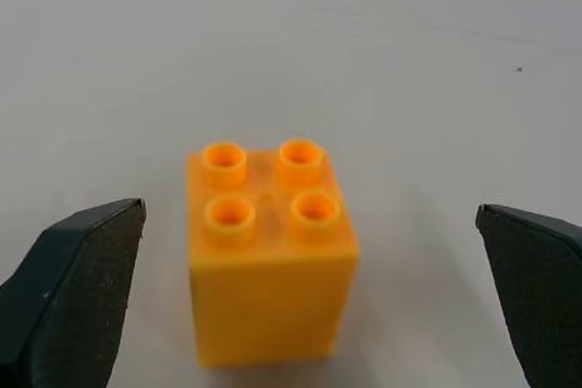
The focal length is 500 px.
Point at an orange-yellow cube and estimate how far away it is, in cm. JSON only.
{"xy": [270, 263], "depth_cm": 9.4}
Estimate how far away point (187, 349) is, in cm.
11.5
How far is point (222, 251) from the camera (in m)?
0.095
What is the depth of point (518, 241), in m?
0.087
